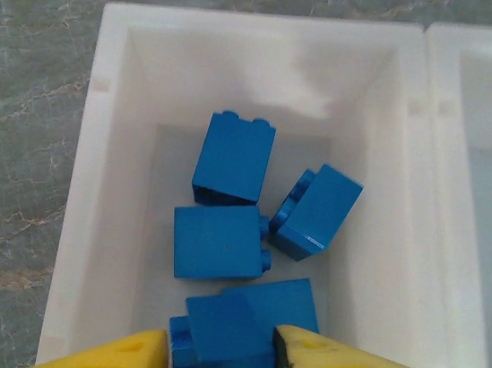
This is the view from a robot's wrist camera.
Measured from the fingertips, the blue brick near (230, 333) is 5 mm away.
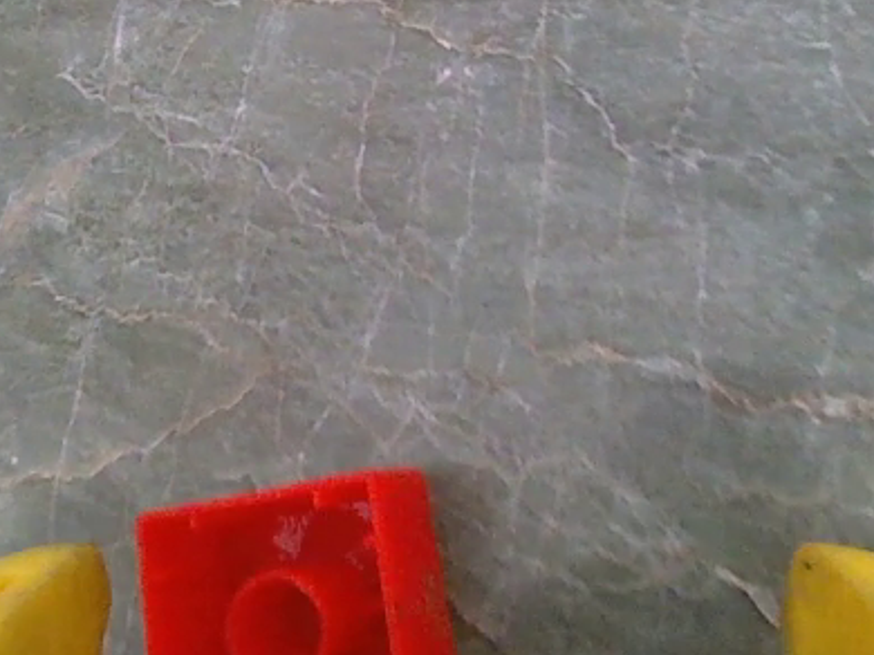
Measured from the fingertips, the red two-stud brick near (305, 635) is 21 mm away.
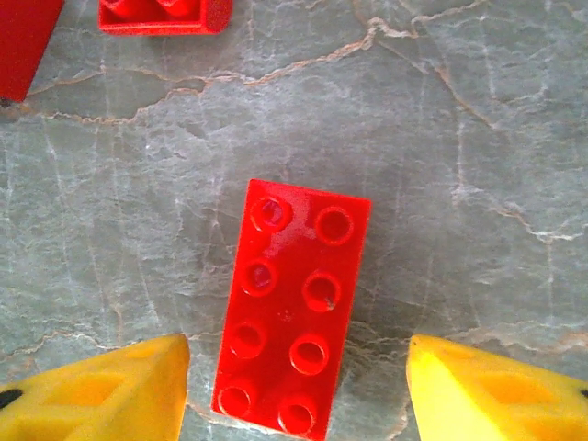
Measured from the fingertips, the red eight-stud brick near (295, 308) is 14 mm away.
